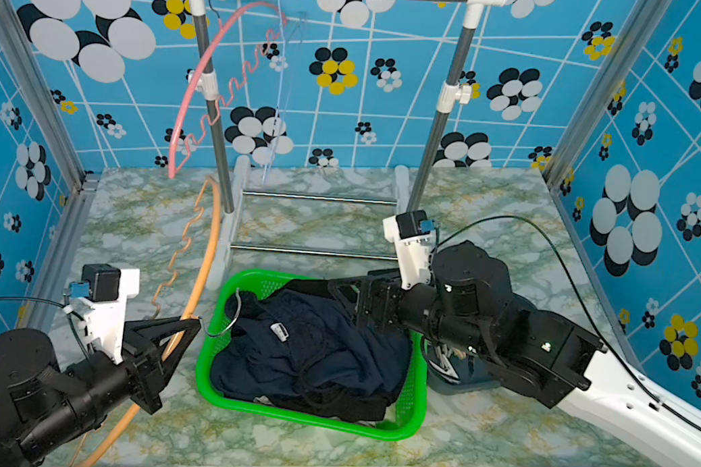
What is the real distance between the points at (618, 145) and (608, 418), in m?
0.780
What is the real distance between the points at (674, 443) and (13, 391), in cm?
54.4
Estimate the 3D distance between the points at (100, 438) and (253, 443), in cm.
26.2
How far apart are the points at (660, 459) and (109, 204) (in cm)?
108.4
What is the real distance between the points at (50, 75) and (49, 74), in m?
0.004
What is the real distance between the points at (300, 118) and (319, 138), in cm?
7.5
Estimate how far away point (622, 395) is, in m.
0.448
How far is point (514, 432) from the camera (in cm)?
84.8
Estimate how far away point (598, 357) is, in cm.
47.2
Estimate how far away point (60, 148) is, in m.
1.183
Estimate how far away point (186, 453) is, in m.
0.828
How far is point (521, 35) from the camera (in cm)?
97.1
